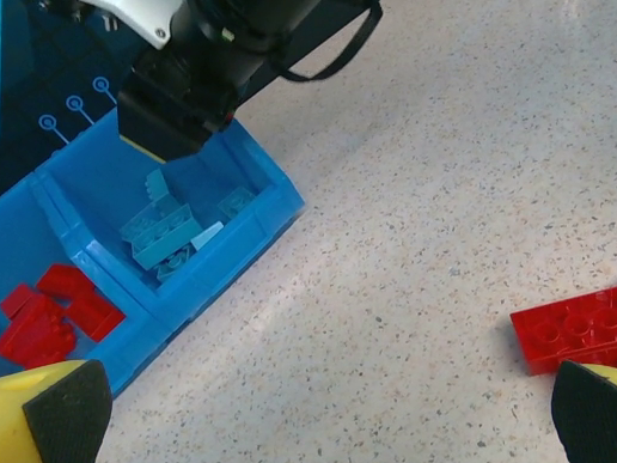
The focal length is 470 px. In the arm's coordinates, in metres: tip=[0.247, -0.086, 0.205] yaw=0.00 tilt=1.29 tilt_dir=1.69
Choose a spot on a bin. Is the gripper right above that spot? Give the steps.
Bin: at (263, 212)
Where the gripper would land: below the picture
Gap right in the picture ≈ -0.120 m
Gap up in the picture ≈ 0.235 m
Picture right, in the arm's axes = (cos(yaw), sin(yaw)) = (cos(0.00), sin(0.00)) = (1.000, 0.000)
Picture up, in the arm's axes = (-sin(yaw), cos(yaw)) = (0.000, 1.000)
Move = gap right × picture right + gap up × picture up = -0.120 × (1.000, 0.000) + 0.235 × (0.000, 1.000) = (-0.120, 0.235) m
Goal = tip + move = (0.247, -0.086) + (-0.120, 0.235) = (0.127, 0.149) m
Length of the move = √((-0.120)² + 0.235²) = 0.264 m
Lined up (within 0.02 m)? 0.264 ≥ 0.02, so no
